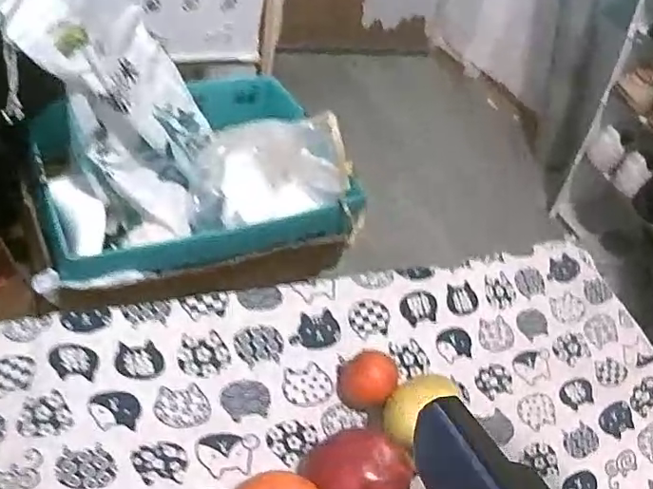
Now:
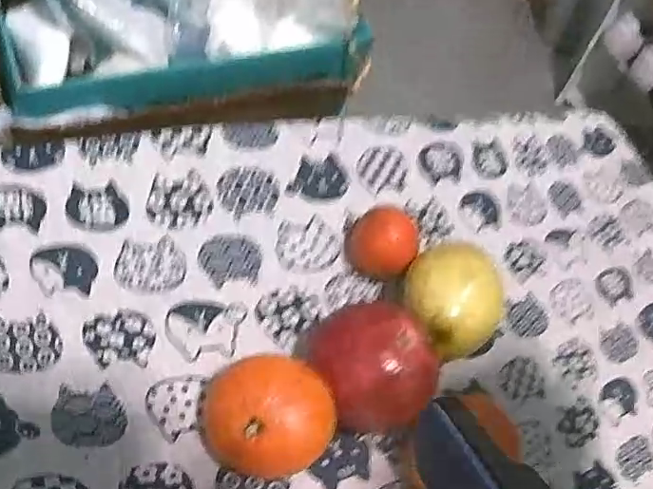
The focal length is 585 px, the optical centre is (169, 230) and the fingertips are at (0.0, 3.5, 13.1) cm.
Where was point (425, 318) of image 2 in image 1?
[400, 438]
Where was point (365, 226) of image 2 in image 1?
[353, 368]
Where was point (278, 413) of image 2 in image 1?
out of view
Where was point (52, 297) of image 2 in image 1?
[107, 431]
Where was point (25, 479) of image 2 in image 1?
out of view
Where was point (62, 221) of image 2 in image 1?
[112, 372]
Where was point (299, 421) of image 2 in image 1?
out of view
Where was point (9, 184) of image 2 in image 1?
[68, 343]
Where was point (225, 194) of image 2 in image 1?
[241, 347]
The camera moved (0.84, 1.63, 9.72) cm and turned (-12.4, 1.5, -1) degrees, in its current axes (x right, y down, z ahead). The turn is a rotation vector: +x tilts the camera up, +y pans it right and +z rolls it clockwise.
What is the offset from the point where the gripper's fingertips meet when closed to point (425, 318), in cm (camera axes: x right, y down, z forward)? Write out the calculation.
Same point in image 1: (400, 438)
Lens distortion: too large to triangulate
Depth by eye ≈ 30.2 cm
Right of the camera ≈ 14.3 cm
Down from the camera ≈ 4.9 cm
From the fingertips = (right, down, depth) − fingertips = (14.3, 4.9, 30.2) − (0.0, 3.5, 13.1) = (14.3, 1.4, 17.1) cm
Would the fingertips close on that exact spot? no
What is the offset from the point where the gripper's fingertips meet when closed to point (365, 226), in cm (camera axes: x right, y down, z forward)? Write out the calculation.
Same point in image 1: (353, 368)
Lens distortion: too large to triangulate
Depth by eye ≈ 34.9 cm
Right of the camera ≈ 12.1 cm
Down from the camera ≈ -0.2 cm
From the fingertips = (right, down, depth) − fingertips = (12.1, -0.2, 34.9) − (0.0, 3.5, 13.1) = (12.1, -3.7, 21.8) cm
Would the fingertips close on that exact spot? no
